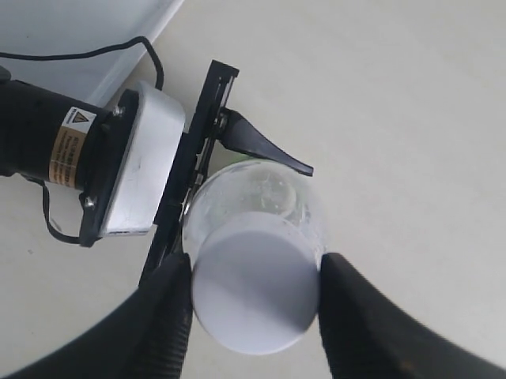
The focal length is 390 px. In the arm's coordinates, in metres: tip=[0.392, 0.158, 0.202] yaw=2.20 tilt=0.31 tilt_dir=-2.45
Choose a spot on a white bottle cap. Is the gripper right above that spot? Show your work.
White bottle cap: at (261, 256)
Spot straight below the gripper: (254, 198)
Error right in the picture ≈ 0.000 m
Error up in the picture ≈ 0.012 m (measured parallel to the ground, though from here the point appears below the landing spot)
Picture right, in the arm's axes = (cos(yaw), sin(yaw)) = (cos(2.20), sin(2.20)) = (-0.589, 0.808)
Picture up, in the arm's axes = (-sin(yaw), cos(yaw)) = (-0.808, -0.589)
Move = error right × picture right + error up × picture up = 0.000 × (-0.589, 0.808) + 0.012 × (-0.808, -0.589) = (-0.010, -0.007) m
Goal = tip + move = (0.392, 0.158) + (-0.010, -0.007) = (0.382, 0.151) m
Distance to move = √((-0.010)² + (-0.007)²) = 0.012 m
Lined up (within 0.02 m)? 0.012 < 0.02, so yes
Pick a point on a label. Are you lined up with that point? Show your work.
Label: at (77, 121)
Spot straight below the gripper: (254, 198)
Error right in the picture ≈ -0.108 m
Error up in the picture ≈ 0.056 m
Picture right, in the arm's axes = (cos(yaw), sin(yaw)) = (cos(2.20), sin(2.20)) = (-0.589, 0.808)
Picture up, in the arm's axes = (-sin(yaw), cos(yaw)) = (-0.808, -0.589)
Move = error right × picture right + error up × picture up = -0.108 × (-0.589, 0.808) + 0.056 × (-0.808, -0.589) = (0.018, -0.120) m
Goal = tip + move = (0.392, 0.158) + (0.018, -0.120) = (0.410, 0.038) m
Distance to move = √(0.018² + (-0.120)²) = 0.121 m
Lined up (within 0.02 m)? 0.121 ≥ 0.02, so no
